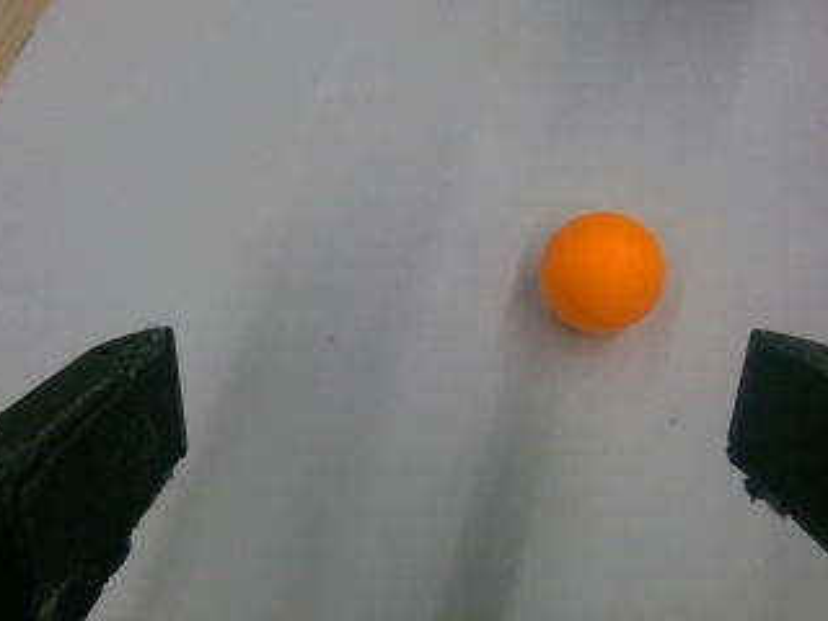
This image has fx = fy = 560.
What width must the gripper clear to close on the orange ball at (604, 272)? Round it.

Probably around 4 centimetres.

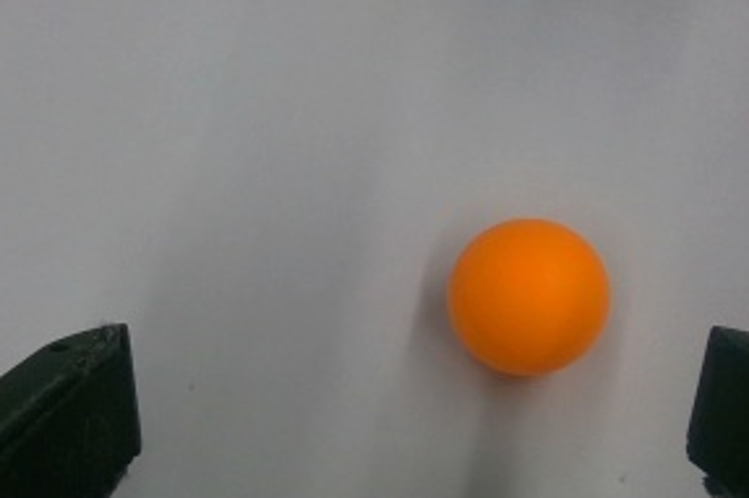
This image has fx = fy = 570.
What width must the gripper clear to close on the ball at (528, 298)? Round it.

Probably around 4 centimetres.

